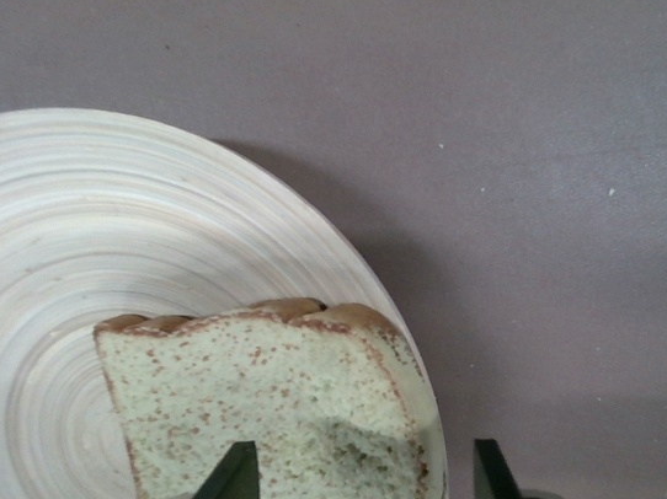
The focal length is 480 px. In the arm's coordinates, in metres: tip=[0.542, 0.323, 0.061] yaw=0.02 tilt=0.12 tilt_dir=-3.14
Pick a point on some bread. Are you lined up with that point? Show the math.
Bread: pixel (299, 377)
Spot straight below the gripper: (369, 445)
Gap right in the picture ≈ -0.026 m
Gap up in the picture ≈ 0.025 m
Picture right, in the arm's axes = (cos(yaw), sin(yaw)) = (cos(0.02), sin(0.02)) = (1.000, 0.020)
Picture up, in the arm's axes = (-sin(yaw), cos(yaw)) = (-0.020, 1.000)
Move = gap right × picture right + gap up × picture up = -0.026 × (1.000, 0.020) + 0.025 × (-0.020, 1.000) = (-0.026, 0.024) m
New position = tip + move = (0.542, 0.323) + (-0.026, 0.024) = (0.516, 0.347) m
Distance to move = √((-0.026)² + 0.024²) = 0.035 m
Lined up (within 0.02 m)? 0.035 ≥ 0.02, so no
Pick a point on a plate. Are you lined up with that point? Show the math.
Plate: pixel (129, 214)
Spot straight below the gripper: (369, 445)
Gap right in the picture ≈ -0.102 m
Gap up in the picture ≈ 0.086 m
Picture right, in the arm's axes = (cos(yaw), sin(yaw)) = (cos(0.02), sin(0.02)) = (1.000, 0.020)
Picture up, in the arm's axes = (-sin(yaw), cos(yaw)) = (-0.020, 1.000)
Move = gap right × picture right + gap up × picture up = -0.102 × (1.000, 0.020) + 0.086 × (-0.020, 1.000) = (-0.104, 0.084) m
New position = tip + move = (0.542, 0.323) + (-0.104, 0.084) = (0.438, 0.407) m
Distance to move = √((-0.104)² + 0.084²) = 0.134 m
Lined up (within 0.02 m)? 0.134 ≥ 0.02, so no
